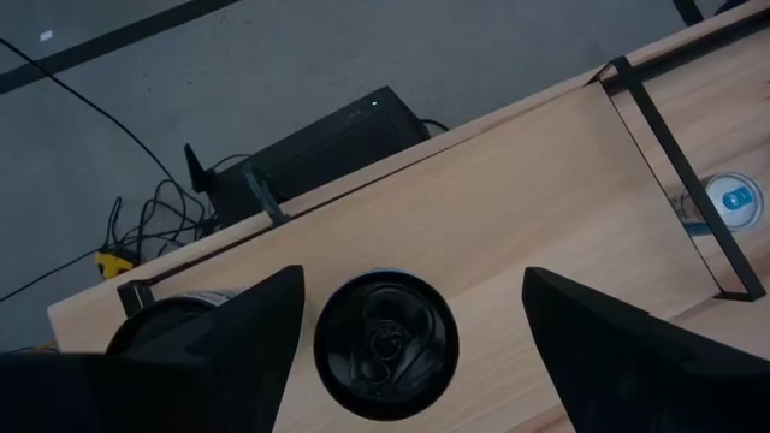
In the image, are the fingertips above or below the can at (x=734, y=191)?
In the image, the fingertips are below the can at (x=734, y=191).

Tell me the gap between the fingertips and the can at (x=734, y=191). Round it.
Something like 37 centimetres.

